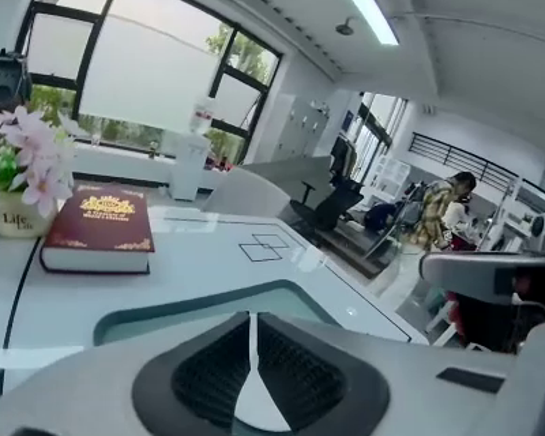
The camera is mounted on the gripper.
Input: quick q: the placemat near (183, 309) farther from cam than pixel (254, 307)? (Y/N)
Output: N
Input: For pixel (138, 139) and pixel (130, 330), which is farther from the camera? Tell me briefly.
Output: Probably pixel (138, 139).
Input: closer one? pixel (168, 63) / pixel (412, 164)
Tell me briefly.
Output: Pixel (168, 63), it seems.
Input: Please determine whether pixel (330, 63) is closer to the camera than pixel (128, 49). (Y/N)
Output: N
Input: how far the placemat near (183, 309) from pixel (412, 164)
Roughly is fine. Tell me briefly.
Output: Best guess: 6.7m.
